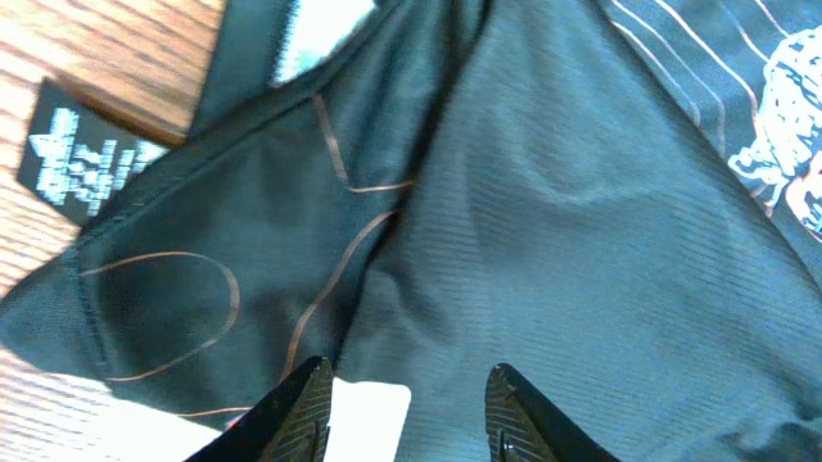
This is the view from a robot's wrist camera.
Moving sideways, through which edge could the black garment seen at x=574, y=256 leave the frame after the shorter trip: right or left?
A) left
B) right
B

If the robot turns its camera a little to the right, does the black garment seen at x=574, y=256 move toward the middle of the view?
A) yes
B) no
A

